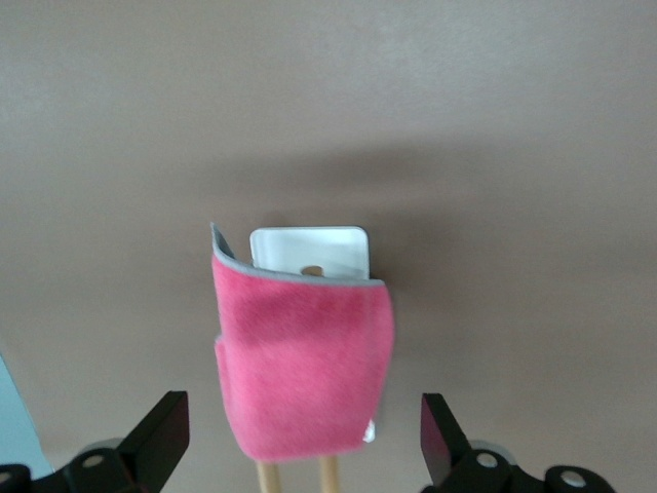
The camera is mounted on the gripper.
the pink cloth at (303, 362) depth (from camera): 25.2 centimeters
